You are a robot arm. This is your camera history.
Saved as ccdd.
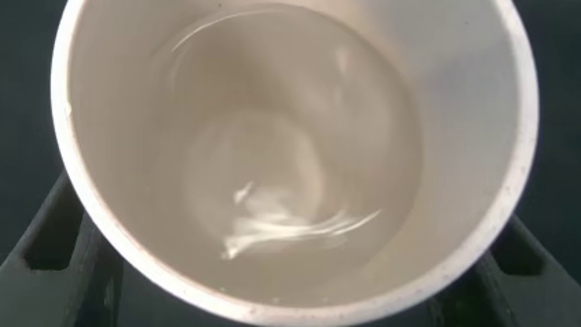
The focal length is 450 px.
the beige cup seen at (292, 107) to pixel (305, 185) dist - 2 cm
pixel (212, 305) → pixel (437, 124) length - 7 cm
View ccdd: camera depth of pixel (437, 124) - 11 cm
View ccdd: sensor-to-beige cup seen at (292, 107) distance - 13 cm
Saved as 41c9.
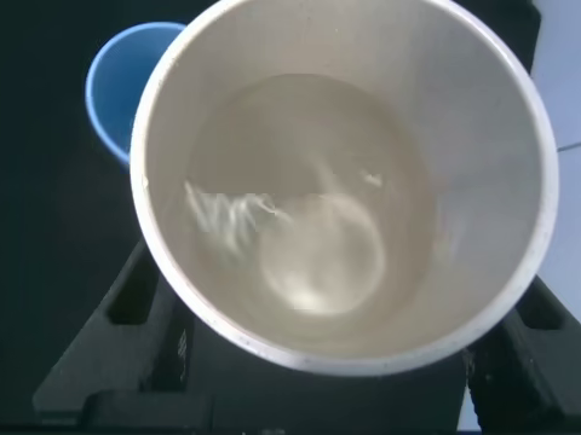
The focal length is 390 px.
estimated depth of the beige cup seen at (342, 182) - 13 cm
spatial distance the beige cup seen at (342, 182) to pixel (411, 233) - 3 cm
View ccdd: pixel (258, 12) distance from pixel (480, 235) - 8 cm
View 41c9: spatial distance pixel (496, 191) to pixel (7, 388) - 29 cm
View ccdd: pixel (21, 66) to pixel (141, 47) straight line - 13 cm
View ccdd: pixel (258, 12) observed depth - 12 cm
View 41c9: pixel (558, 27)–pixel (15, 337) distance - 54 cm
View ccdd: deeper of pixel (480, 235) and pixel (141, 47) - Pixel (141, 47)
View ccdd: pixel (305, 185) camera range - 13 cm
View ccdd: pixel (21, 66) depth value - 19 cm
